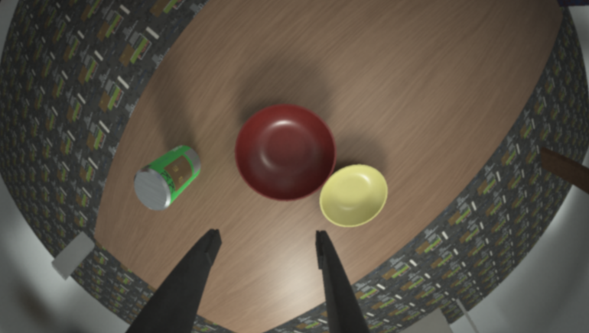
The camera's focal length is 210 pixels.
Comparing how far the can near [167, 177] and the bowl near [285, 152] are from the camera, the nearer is the can.
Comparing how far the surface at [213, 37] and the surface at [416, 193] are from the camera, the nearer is the surface at [213, 37].
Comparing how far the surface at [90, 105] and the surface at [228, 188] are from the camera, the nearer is the surface at [228, 188].
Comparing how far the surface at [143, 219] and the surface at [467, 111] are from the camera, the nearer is the surface at [467, 111].
